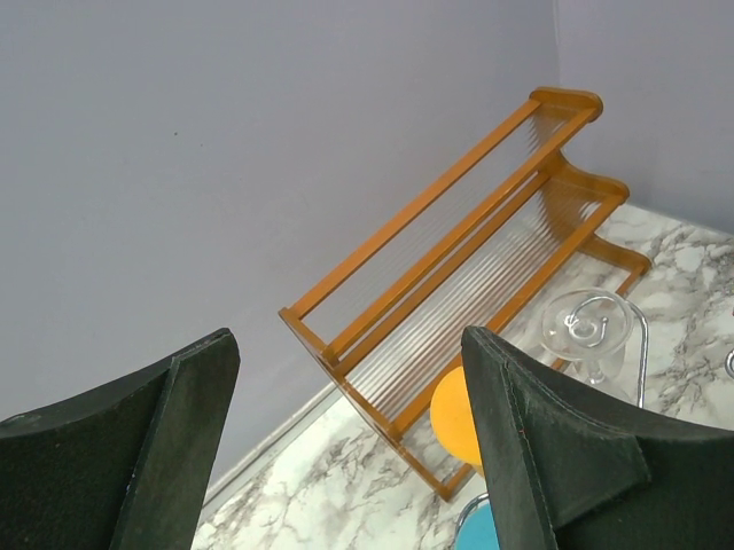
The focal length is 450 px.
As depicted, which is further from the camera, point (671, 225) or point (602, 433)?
point (671, 225)

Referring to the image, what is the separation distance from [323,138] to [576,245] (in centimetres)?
37.7

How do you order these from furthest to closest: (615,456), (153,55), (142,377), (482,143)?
(482,143)
(153,55)
(142,377)
(615,456)

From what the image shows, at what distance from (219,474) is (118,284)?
0.401 meters

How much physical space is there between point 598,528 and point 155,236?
1.823 feet

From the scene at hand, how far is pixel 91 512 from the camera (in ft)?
0.231

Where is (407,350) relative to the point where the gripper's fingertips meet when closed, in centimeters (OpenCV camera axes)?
(7.1, 10.3, 64.4)

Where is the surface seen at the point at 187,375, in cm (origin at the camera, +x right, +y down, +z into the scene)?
(-4.4, 2.3, 10.7)

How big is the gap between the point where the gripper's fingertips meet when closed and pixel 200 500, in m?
0.063

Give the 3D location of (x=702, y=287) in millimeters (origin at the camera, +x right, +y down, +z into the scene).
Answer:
(509, 9, 684)

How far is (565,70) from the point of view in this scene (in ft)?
2.668

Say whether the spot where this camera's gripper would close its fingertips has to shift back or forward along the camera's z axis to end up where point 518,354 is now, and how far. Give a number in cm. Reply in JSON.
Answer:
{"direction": "back", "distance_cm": 3.6}

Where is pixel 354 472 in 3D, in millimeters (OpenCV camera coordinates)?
(-25, 294, 688)

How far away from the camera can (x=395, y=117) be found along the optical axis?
65.8 centimetres

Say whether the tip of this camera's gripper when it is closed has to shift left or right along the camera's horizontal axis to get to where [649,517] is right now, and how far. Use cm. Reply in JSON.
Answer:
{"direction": "right", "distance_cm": 4.3}

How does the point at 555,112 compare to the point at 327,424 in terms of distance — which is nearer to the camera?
the point at 555,112

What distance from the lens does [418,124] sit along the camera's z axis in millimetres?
687

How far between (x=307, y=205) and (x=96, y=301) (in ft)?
0.951

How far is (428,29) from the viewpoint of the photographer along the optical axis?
627 mm

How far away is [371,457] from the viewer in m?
0.694

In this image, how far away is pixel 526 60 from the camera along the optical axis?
764 mm

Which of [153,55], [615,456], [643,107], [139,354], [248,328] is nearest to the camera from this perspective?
[615,456]

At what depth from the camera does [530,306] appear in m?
0.770

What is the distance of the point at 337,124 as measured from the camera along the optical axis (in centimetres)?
60.8

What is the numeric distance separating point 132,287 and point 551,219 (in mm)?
676

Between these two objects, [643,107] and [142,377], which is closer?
[142,377]

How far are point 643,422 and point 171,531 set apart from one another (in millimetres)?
97
